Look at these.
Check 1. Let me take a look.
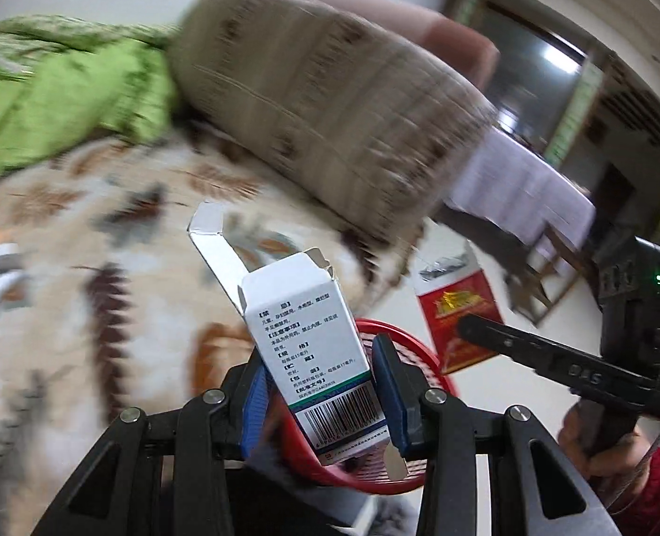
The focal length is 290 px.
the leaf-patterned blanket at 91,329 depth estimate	207 millimeters
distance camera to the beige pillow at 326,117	451 millimeters
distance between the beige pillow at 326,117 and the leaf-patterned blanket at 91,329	463 millimeters
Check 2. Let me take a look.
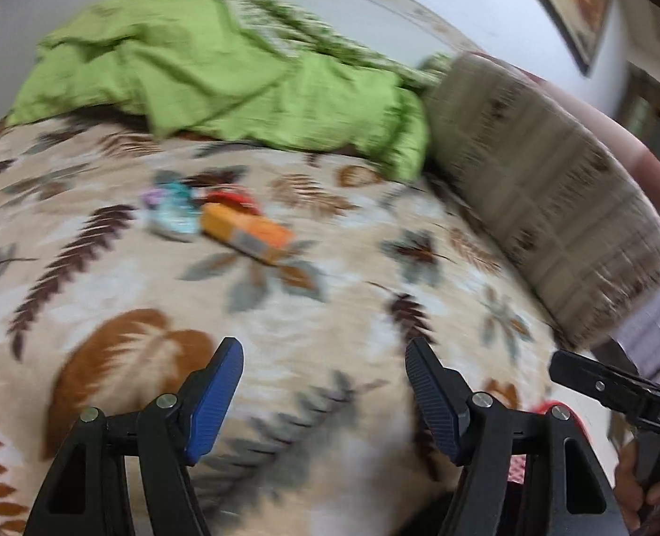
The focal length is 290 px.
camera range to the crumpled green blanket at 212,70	430 millimeters
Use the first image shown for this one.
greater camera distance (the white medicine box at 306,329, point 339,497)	Point 339,497
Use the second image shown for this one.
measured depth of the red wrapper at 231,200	313 millimeters
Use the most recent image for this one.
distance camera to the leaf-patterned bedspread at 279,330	266 millimeters
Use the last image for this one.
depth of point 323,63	617 millimeters
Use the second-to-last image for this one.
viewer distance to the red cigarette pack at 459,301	184 millimeters
